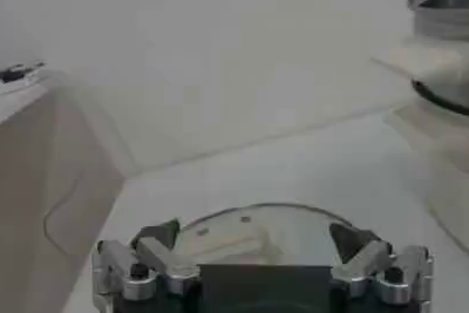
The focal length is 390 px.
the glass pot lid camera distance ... 44.3cm
